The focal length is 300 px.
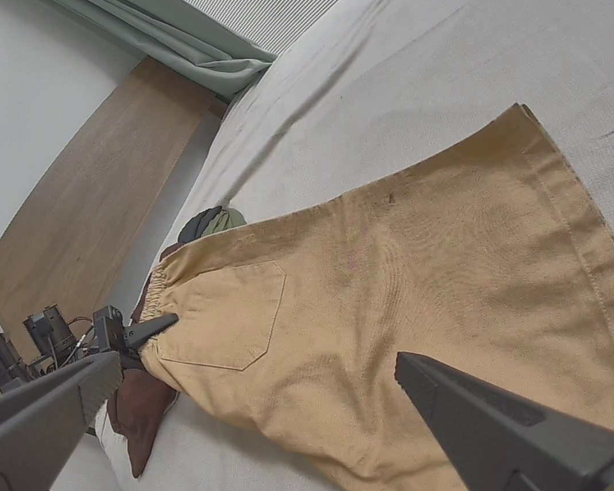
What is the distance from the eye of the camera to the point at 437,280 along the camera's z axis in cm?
21.3

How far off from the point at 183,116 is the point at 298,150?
915 millimetres

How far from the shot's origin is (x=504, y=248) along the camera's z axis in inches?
7.26

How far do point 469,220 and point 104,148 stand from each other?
1.14 m

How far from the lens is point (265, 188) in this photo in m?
0.54

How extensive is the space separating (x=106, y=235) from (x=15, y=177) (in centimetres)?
39.2

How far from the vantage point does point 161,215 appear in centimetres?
101.4

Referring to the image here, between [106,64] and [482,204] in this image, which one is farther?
[106,64]

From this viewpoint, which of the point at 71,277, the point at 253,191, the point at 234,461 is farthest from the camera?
the point at 71,277

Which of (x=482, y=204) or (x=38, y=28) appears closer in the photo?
(x=482, y=204)

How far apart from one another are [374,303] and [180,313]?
0.768 feet

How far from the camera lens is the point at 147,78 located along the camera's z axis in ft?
3.46

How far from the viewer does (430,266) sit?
0.22 meters

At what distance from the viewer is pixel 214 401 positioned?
252 millimetres

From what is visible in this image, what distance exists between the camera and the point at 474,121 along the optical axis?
253mm

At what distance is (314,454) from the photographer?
18.8cm

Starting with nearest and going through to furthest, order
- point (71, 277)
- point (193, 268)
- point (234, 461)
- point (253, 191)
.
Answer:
point (234, 461) → point (193, 268) → point (253, 191) → point (71, 277)

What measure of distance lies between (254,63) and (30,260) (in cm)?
111.1

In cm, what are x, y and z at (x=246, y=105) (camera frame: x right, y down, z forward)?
(-21.8, -52.2, 102.6)

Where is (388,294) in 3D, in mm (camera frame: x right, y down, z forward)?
(63, 38, 229)

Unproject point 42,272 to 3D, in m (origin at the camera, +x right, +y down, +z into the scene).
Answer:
(-0.786, 0.106, 0.689)

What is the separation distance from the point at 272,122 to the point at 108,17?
996 mm

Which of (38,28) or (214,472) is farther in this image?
(38,28)
